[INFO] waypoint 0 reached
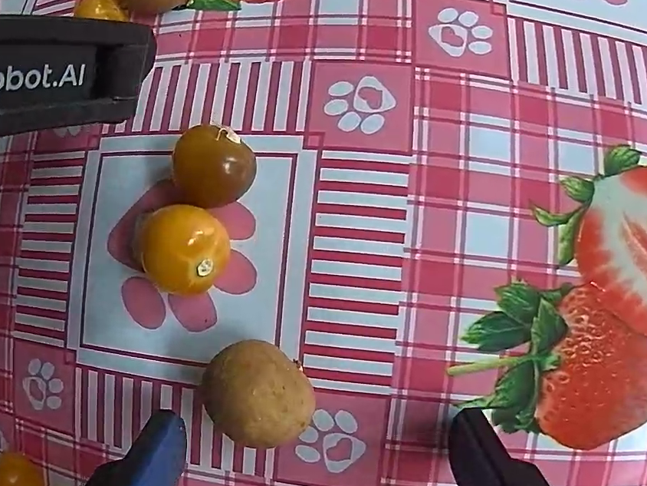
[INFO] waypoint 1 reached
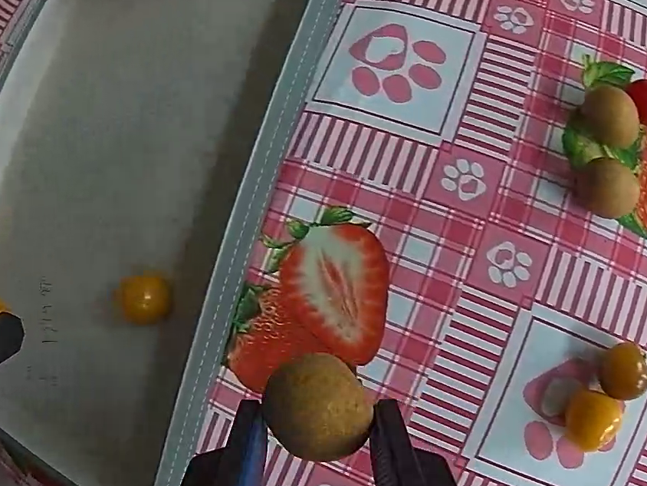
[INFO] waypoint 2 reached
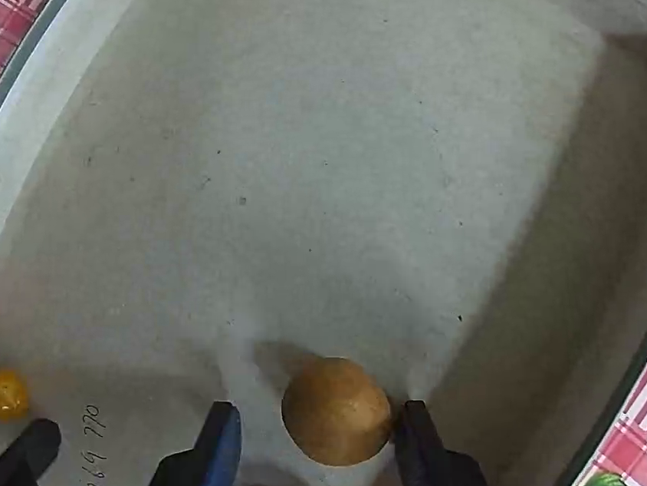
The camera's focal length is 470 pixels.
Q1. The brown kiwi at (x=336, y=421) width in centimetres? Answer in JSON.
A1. {"value_cm": 2.9}

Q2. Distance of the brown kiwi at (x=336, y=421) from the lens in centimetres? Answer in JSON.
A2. {"value_cm": 10.9}

